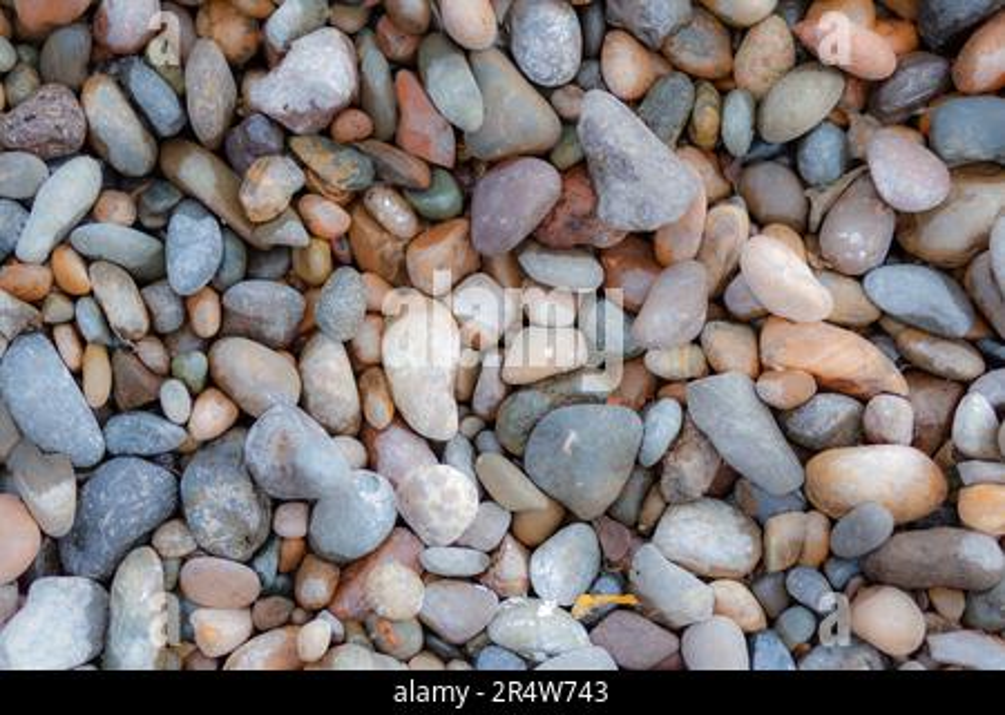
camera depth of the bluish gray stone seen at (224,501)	69 cm
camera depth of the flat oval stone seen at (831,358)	71 cm
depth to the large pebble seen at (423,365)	71 cm
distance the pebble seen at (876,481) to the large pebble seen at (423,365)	17 cm
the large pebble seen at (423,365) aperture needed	3 cm
